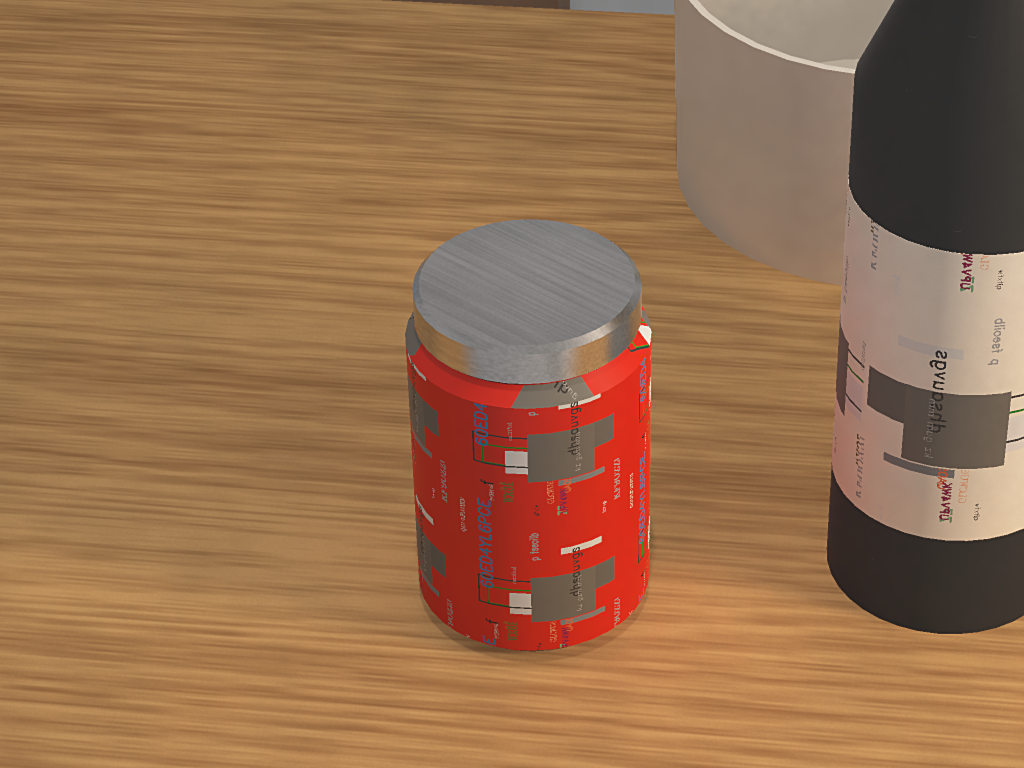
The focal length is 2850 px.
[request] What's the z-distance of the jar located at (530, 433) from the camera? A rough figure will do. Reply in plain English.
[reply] I'd estimate 86 centimeters.
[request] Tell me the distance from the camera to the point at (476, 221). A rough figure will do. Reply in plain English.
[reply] 112 centimeters from the camera.
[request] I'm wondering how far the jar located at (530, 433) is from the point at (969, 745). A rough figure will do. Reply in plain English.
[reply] 17 centimeters or so.
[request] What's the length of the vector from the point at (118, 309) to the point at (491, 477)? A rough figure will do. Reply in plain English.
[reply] Straight line: 26 centimeters.
